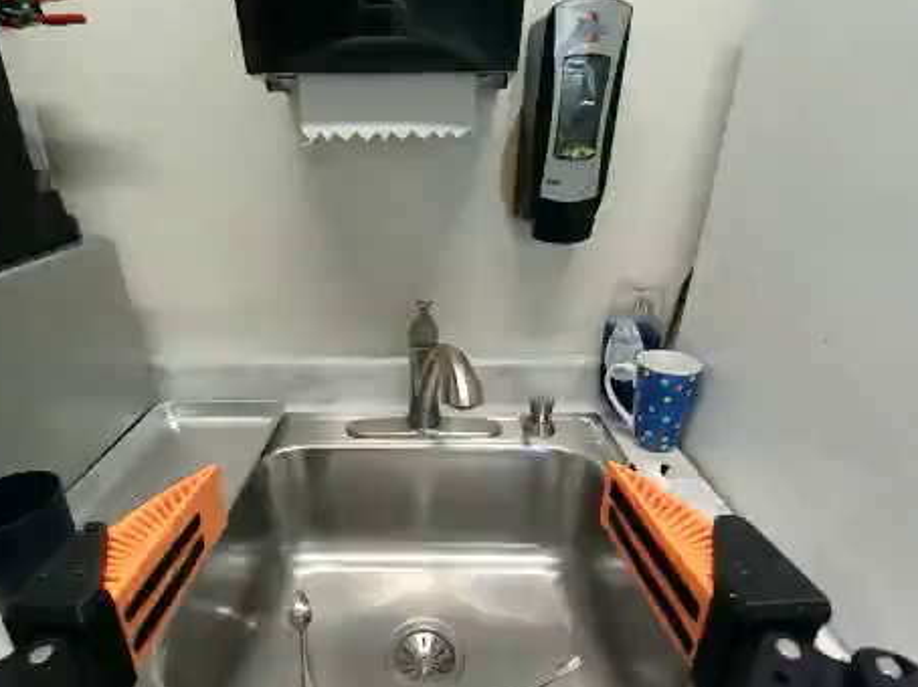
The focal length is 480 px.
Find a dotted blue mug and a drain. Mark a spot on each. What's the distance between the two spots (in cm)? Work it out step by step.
Dotted blue mug: pixel (662, 376), depth ≈ 70.0 cm
Drain: pixel (423, 655), depth ≈ 69.5 cm
Gap in the image plane ≈ 52.9 cm
Depth gap = 70.0 - 69.5 = 0.5 cm
Total distance = √(gap in the image plane² + depth gap²) = √(52.9² + 0.5²) = 52.9 cm
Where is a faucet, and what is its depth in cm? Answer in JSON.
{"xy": [441, 376], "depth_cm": 59.8}
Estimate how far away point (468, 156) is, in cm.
74.3
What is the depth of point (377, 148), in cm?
74.1
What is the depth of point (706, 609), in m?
0.117
